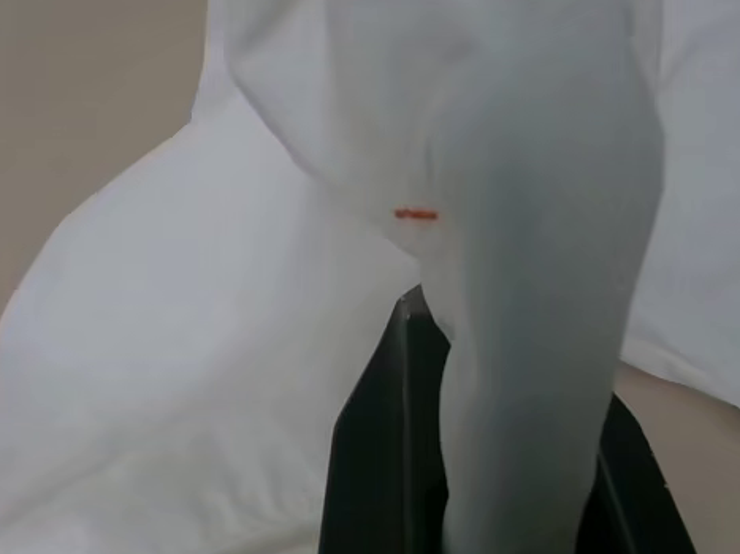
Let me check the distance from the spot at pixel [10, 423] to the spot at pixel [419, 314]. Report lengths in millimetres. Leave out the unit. 172
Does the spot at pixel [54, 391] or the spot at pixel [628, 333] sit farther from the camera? spot at pixel [54, 391]
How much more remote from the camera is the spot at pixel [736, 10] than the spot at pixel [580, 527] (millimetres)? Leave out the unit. 110
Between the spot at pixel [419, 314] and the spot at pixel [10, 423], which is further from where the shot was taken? spot at pixel [10, 423]
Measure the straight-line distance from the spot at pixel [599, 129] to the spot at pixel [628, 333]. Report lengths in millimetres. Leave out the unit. 100
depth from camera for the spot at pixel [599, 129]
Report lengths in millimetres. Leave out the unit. 76
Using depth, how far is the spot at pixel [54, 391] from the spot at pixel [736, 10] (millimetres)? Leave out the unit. 236
